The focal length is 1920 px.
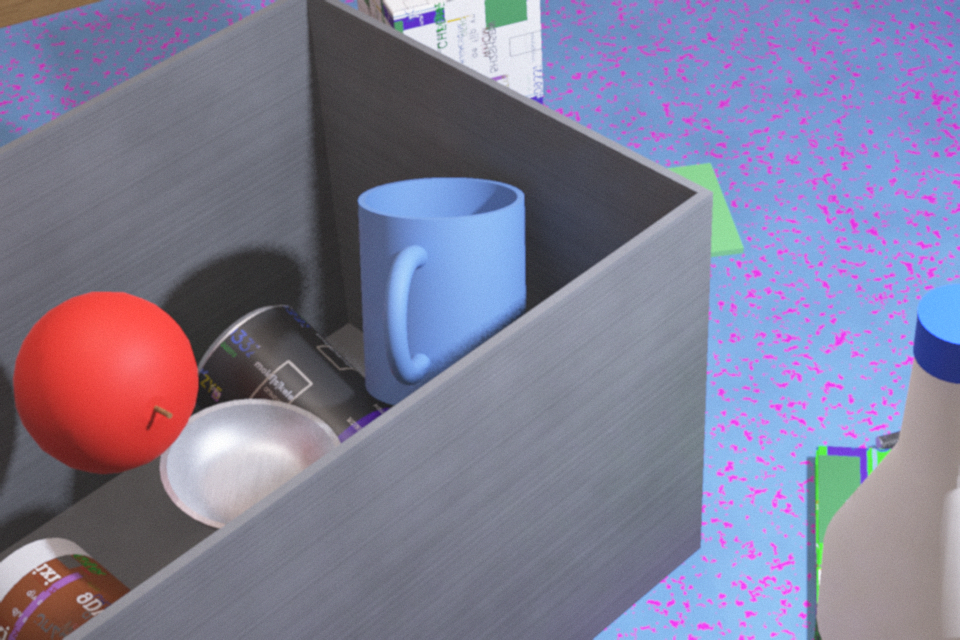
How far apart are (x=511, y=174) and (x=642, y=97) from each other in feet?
1.214

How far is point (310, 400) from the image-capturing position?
87.9cm

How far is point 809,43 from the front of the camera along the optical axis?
1.289m

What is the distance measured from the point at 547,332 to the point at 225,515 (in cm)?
17.8

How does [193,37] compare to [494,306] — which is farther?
[193,37]

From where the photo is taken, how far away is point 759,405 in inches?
40.41

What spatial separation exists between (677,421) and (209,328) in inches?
10.63

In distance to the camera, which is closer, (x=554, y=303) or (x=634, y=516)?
(x=554, y=303)

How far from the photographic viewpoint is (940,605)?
2.171 feet

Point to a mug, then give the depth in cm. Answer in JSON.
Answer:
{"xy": [436, 276], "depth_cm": 84.4}

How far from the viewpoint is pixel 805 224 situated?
1.142 m

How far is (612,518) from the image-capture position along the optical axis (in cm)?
87.2

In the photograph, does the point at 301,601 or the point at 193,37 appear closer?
the point at 301,601

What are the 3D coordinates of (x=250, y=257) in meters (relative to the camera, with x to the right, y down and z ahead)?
(-0.120, -0.033, 1.006)

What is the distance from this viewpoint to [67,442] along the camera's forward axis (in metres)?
0.806

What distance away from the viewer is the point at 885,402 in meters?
1.023

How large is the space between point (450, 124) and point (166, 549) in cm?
25.8

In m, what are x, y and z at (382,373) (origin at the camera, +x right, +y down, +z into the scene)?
(-0.044, 0.024, 0.871)
